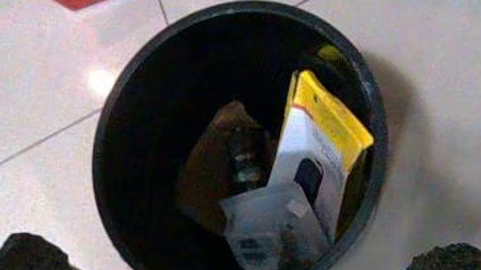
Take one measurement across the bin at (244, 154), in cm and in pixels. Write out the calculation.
Real size ≈ 25.8 cm
Edge pixels: (94, 154), (385, 154)
Size in pixels = 385 − 94 = 291 px
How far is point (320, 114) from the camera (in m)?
0.498
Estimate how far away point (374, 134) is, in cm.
44.2
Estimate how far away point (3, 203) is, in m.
0.805
